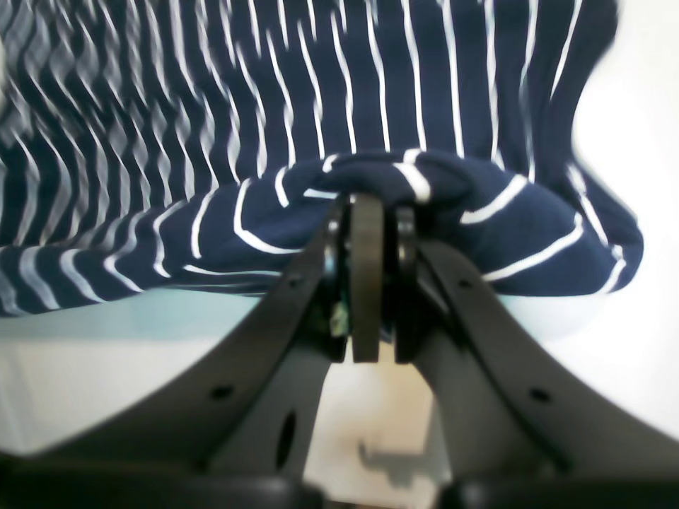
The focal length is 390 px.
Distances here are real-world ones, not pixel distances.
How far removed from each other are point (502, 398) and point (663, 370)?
251 mm

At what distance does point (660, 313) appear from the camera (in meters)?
0.224

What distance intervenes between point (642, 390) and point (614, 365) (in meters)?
0.021

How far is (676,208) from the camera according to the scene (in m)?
0.222

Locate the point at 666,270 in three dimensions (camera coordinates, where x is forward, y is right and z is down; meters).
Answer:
(0.223, 0.206, 0.010)

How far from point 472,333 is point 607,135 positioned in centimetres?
24.5

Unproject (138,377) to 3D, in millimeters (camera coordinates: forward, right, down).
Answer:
(382, -186, 114)

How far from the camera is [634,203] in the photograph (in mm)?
230

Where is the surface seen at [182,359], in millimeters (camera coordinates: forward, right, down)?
(362, -138, 94)

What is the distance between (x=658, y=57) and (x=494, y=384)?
29.1 cm

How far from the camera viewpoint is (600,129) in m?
0.237

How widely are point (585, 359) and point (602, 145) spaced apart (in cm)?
14.1

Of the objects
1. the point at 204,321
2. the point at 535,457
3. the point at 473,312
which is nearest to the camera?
the point at 535,457

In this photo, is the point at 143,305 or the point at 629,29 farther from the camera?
the point at 143,305

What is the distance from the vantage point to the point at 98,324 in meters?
0.403

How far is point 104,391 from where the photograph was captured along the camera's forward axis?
0.397m

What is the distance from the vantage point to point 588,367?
0.238 m

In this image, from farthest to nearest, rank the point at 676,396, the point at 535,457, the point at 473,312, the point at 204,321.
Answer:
the point at 204,321 → the point at 676,396 → the point at 473,312 → the point at 535,457

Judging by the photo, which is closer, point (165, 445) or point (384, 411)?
point (165, 445)

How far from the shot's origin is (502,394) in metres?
0.055

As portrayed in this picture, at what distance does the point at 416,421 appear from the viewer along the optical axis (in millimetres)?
281

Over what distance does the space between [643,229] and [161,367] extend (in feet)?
1.315

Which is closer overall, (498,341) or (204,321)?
(498,341)
